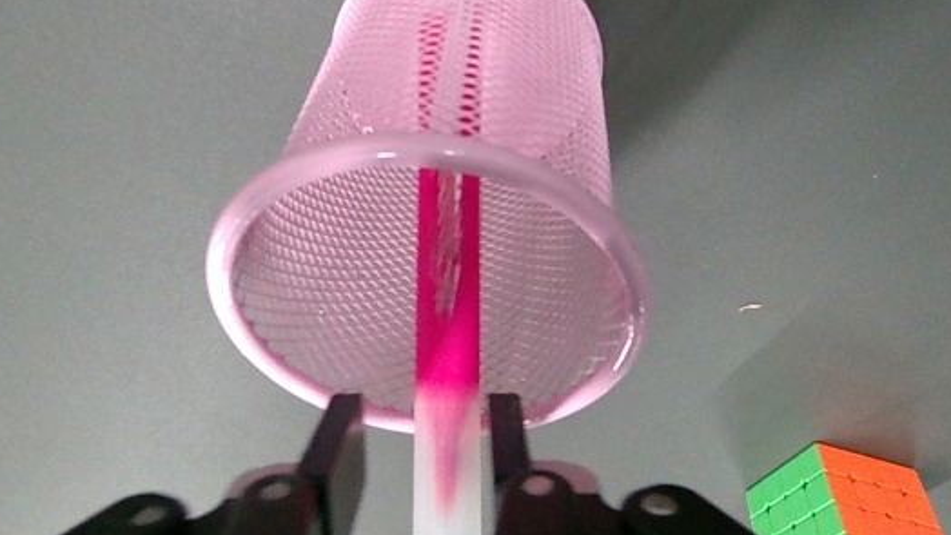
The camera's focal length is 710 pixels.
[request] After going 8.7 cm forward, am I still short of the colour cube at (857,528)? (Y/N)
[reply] Y.
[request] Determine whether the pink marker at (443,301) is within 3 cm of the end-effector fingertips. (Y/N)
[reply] N.
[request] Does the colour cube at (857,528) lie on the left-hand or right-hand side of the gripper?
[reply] Right.
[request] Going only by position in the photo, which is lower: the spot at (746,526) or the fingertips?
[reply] The spot at (746,526).
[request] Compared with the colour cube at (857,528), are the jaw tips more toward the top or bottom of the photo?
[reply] Top.
